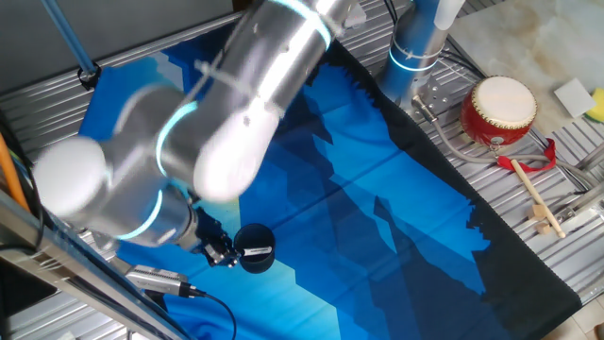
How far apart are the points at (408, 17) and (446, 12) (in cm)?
10.4
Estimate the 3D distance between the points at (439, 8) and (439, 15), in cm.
2.4
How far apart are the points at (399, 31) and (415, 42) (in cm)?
5.0
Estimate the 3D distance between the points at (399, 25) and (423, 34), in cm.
7.3
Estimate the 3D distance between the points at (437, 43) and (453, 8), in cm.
11.2
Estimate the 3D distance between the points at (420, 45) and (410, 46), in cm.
2.5
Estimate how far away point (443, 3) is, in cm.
88.5
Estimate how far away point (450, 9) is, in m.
0.90
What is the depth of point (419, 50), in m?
1.02
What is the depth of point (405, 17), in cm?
100.6
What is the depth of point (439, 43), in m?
1.02
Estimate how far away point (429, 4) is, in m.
0.91
